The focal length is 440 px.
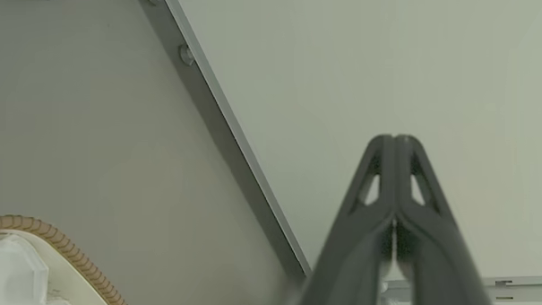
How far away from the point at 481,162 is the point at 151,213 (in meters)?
0.514

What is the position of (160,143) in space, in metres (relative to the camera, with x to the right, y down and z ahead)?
(-0.166, -0.017, 0.741)

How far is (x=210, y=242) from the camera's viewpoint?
32.14 inches

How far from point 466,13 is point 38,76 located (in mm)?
533

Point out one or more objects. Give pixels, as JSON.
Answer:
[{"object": "basket", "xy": [103, 291]}]

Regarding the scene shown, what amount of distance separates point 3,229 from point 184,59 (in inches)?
18.40

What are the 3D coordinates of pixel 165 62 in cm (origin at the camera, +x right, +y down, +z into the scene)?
(-16.8, -15.0, 76.6)

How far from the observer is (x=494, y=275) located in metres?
0.787

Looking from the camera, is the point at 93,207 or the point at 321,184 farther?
the point at 321,184

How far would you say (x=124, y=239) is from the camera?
2.188 ft

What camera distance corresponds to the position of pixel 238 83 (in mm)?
728

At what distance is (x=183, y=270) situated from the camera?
75.6cm

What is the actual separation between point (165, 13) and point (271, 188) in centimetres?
35.8

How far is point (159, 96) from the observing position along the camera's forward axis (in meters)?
0.746

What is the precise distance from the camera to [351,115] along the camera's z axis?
68.6 centimetres

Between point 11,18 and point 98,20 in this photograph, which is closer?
point 11,18

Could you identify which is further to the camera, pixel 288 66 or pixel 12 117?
pixel 288 66

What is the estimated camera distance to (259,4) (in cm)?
62.9
